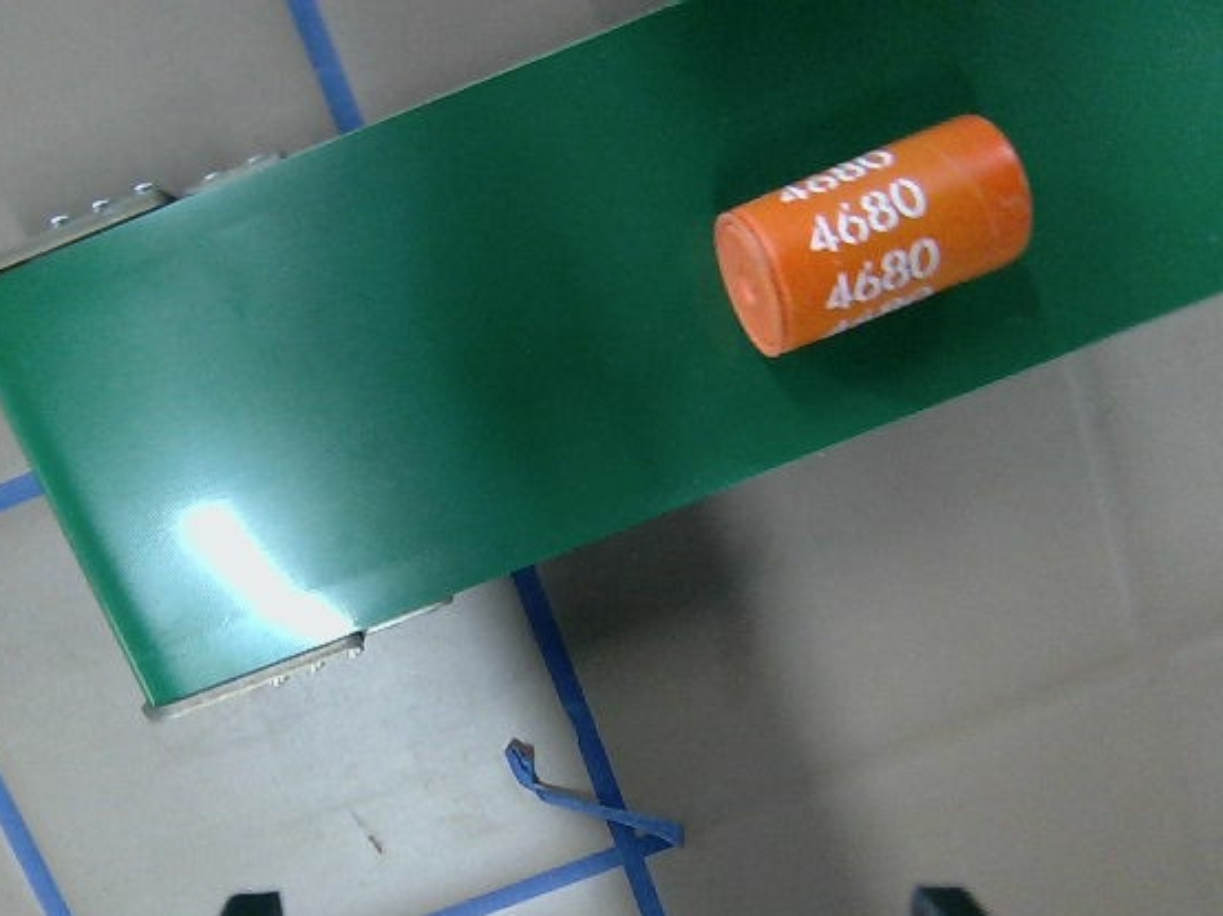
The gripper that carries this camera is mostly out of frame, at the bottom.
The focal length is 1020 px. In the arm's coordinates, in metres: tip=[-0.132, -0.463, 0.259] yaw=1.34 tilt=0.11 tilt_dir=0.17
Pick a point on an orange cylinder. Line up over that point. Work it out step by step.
Orange cylinder: at (921, 215)
Going straight down, the gripper lands at: (526, 544)
Error right in the picture ≈ 0.109 m
Error up in the picture ≈ 0.118 m
Picture right, in the arm's axes = (cos(yaw), sin(yaw)) = (cos(1.34), sin(1.34)) = (0.229, 0.973)
Picture up, in the arm's axes = (-sin(yaw), cos(yaw)) = (-0.973, 0.229)
Move = error right × picture right + error up × picture up = 0.109 × (0.229, 0.973) + 0.118 × (-0.973, 0.229) = (-0.090, 0.133) m
Goal = tip + move = (-0.132, -0.463) + (-0.090, 0.133) = (-0.222, -0.330) m
Distance to move = √((-0.090)² + 0.133²) = 0.161 m
Lined up to begin with (within 0.02 m)? 0.161 ≥ 0.02, so no
